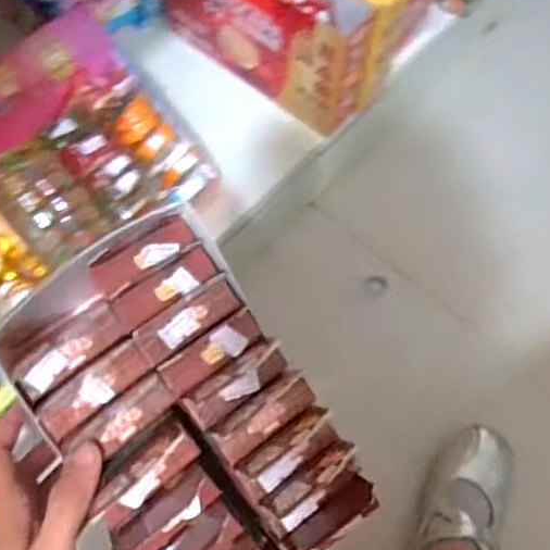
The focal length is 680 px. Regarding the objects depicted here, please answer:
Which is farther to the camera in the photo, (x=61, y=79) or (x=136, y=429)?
(x=61, y=79)

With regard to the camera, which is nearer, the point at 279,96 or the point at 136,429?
the point at 136,429

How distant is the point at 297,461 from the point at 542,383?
560 mm

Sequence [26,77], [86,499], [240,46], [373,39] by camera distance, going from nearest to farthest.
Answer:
1. [86,499]
2. [26,77]
3. [373,39]
4. [240,46]

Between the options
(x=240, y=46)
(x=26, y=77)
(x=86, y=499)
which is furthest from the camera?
(x=240, y=46)

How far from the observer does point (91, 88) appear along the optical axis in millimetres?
651

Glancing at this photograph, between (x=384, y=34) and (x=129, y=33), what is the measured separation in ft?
1.044

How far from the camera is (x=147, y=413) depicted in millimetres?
373

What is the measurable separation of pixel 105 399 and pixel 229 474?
0.262 feet

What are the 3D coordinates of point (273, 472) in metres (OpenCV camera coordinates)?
(-0.001, 0.111, 0.380)

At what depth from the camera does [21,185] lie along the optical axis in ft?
1.940

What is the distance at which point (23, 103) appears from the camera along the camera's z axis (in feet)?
2.010

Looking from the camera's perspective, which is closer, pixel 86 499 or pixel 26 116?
pixel 86 499

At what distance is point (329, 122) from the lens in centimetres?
73.3

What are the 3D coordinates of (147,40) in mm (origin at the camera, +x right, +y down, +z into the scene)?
(-155, -284, 818)

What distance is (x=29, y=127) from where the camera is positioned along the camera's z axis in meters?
0.622

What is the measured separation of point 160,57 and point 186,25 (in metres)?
0.065

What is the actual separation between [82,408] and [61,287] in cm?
9.4

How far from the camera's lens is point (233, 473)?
1.233 feet

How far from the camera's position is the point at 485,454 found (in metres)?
0.728

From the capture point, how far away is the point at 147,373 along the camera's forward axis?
0.376m

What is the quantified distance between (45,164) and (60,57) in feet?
0.330

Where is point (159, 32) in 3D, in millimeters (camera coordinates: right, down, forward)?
(-140, -295, 819)
